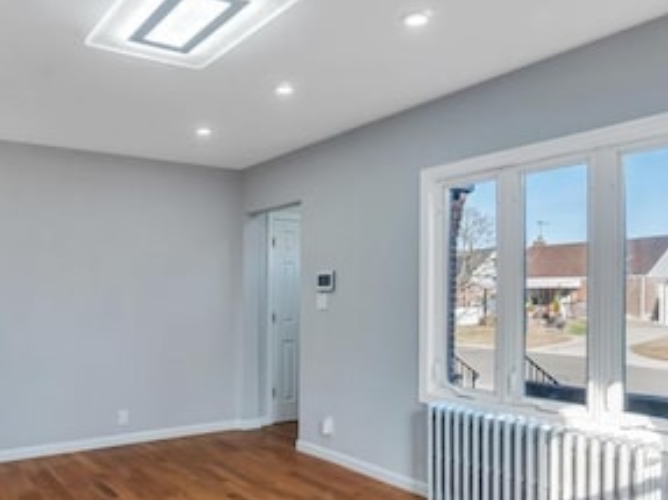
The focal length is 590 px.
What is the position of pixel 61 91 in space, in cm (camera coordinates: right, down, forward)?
(-175, -100, 367)

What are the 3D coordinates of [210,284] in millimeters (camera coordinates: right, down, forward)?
(-1273, 368, 5850)

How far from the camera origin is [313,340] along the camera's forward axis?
5.17 metres

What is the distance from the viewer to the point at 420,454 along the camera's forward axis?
13.7 feet

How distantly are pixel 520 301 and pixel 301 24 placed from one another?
2030 millimetres

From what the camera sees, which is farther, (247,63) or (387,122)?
(387,122)

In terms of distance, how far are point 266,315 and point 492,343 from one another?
9.54 ft

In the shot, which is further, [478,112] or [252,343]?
[252,343]

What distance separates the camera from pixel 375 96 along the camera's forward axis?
4.08 m

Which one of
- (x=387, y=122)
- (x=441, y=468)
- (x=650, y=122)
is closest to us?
(x=650, y=122)

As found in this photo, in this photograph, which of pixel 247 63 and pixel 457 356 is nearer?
pixel 247 63

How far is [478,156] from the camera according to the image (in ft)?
12.9

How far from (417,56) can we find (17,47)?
7.01 ft

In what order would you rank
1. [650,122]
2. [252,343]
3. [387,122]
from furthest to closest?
[252,343] > [387,122] > [650,122]

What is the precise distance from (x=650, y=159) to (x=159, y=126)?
127 inches

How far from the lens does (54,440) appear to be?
15.7 ft

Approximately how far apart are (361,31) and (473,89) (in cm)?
120

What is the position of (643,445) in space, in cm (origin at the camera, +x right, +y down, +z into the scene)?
(142, 93, 294)

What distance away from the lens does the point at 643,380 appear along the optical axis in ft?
10.3

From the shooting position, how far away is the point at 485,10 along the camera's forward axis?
2911 millimetres

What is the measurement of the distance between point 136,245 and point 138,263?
175 millimetres

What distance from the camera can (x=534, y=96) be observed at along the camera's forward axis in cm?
366

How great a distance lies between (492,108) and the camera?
3883 mm
